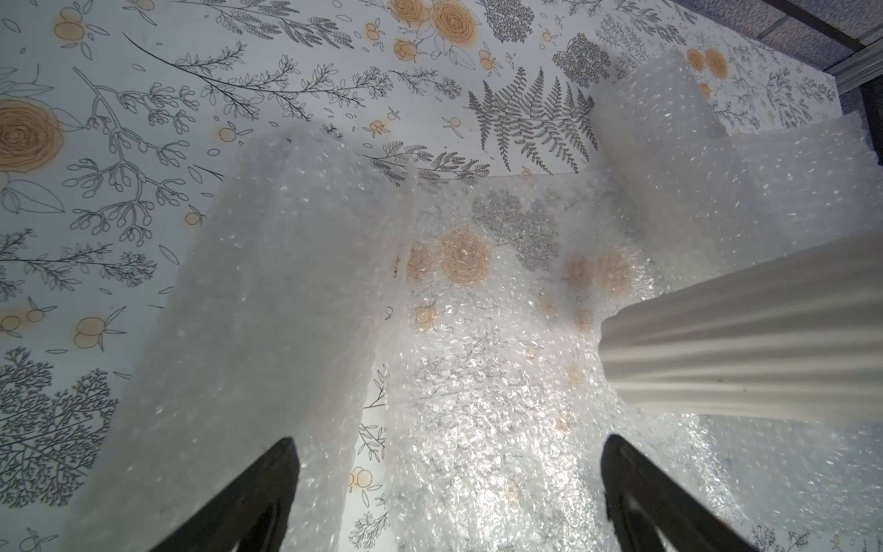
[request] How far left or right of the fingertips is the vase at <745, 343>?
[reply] Right 12.3 cm
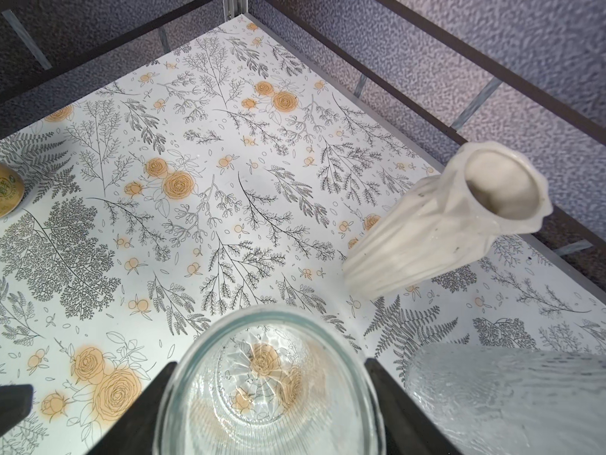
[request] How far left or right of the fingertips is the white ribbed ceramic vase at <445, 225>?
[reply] Right 10.3 cm
